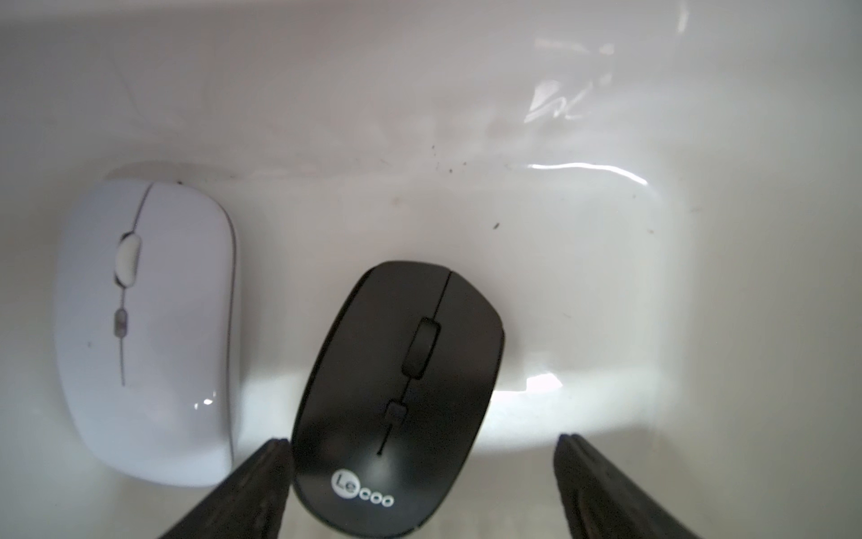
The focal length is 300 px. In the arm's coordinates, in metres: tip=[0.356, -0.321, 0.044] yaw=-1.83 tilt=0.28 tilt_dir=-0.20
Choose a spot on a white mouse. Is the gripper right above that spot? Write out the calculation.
White mouse: pixel (145, 293)
Where the gripper would land: (423, 446)
Error right in the image ~ -0.083 m
Error up in the image ~ 0.046 m
Image right, in the arm's axes = (cos(yaw), sin(yaw)) = (cos(-1.83), sin(-1.83)) = (-0.256, -0.967)
Image up, in the arm's axes = (-sin(yaw), cos(yaw)) = (0.967, -0.256)
Move = error right * image right + error up * image up = -0.083 * (-0.256, -0.967) + 0.046 * (0.967, -0.256) = (0.066, 0.068) m
Goal = tip + move = (0.356, -0.321) + (0.066, 0.068) = (0.422, -0.253) m
Distance to move = sqrt(0.066**2 + 0.068**2) = 0.095 m
Lined up (within 0.02 m)? 0.095 >= 0.02, so no
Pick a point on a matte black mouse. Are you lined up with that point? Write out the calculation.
Matte black mouse: pixel (399, 388)
Where the gripper would land: (423, 446)
Error right in the image ~ -0.008 m
Error up in the image ~ 0.018 m
Image right, in the arm's axes = (cos(yaw), sin(yaw)) = (cos(-1.83), sin(-1.83)) = (-0.256, -0.967)
Image up, in the arm's axes = (-sin(yaw), cos(yaw)) = (0.967, -0.256)
Move = error right * image right + error up * image up = -0.008 * (-0.256, -0.967) + 0.018 * (0.967, -0.256) = (0.019, 0.003) m
Goal = tip + move = (0.356, -0.321) + (0.019, 0.003) = (0.375, -0.318) m
Distance to move = sqrt(0.019**2 + 0.003**2) = 0.019 m
Lined up (within 0.02 m)? 0.019 < 0.02, so yes
